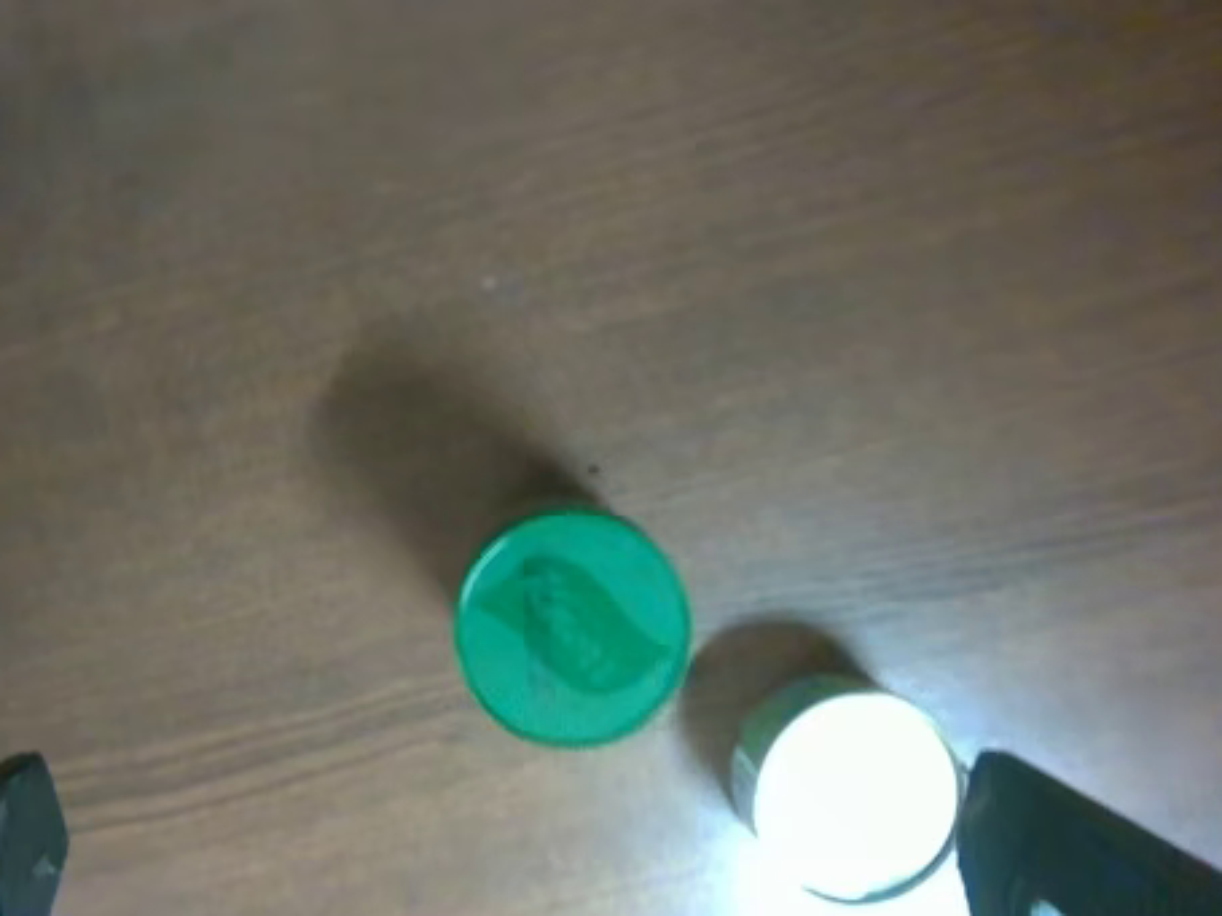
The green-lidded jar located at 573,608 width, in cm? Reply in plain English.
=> In reality, the green-lidded jar located at 573,608 is 6.4 centimeters wide.
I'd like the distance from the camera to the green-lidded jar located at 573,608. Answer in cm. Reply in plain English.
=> From the lens, the green-lidded jar located at 573,608 is about 23.8 centimeters away.
